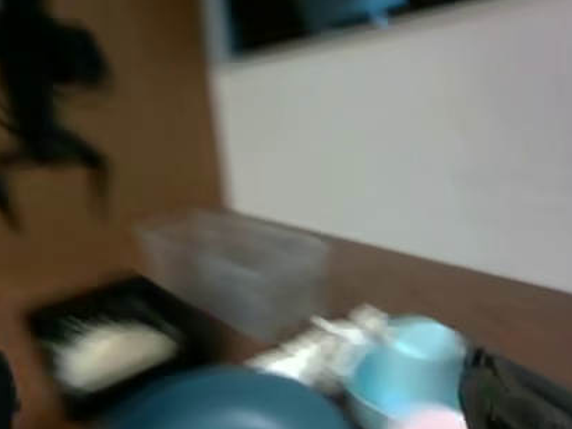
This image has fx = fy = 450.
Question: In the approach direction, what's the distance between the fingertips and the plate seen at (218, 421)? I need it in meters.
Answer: 0.225 meters

